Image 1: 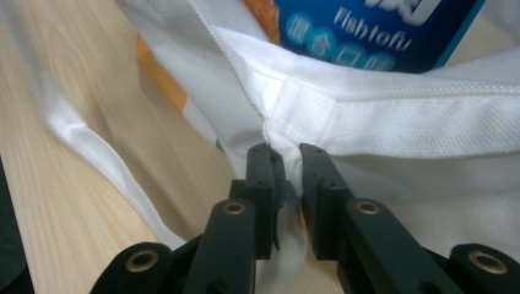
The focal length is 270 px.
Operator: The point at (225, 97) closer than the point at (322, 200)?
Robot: no
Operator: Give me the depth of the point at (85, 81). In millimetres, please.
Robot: ~238mm
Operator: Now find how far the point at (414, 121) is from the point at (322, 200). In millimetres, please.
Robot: ~57mm
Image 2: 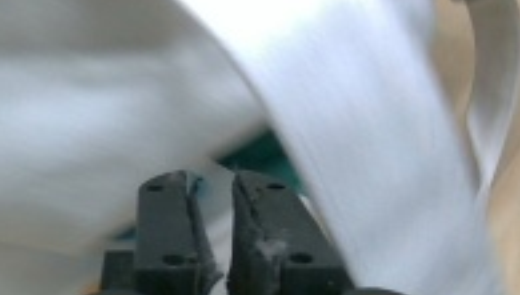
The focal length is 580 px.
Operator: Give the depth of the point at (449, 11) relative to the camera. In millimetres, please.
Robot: ~462mm
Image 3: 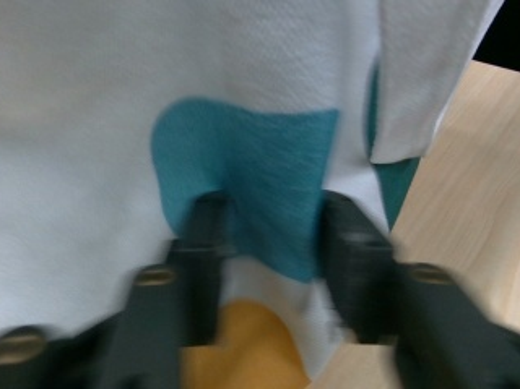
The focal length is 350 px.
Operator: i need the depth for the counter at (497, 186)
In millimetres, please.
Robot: ~291mm
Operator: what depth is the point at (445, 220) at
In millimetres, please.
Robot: ~260mm
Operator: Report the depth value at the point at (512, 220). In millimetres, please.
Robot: ~265mm
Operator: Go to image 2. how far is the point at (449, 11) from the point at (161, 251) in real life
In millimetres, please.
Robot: ~426mm
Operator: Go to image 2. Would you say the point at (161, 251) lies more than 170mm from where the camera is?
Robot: no
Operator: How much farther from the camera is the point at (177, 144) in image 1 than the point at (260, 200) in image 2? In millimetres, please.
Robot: 120mm
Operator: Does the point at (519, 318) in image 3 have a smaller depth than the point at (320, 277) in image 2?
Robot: no
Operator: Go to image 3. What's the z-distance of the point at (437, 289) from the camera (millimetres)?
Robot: ~67mm
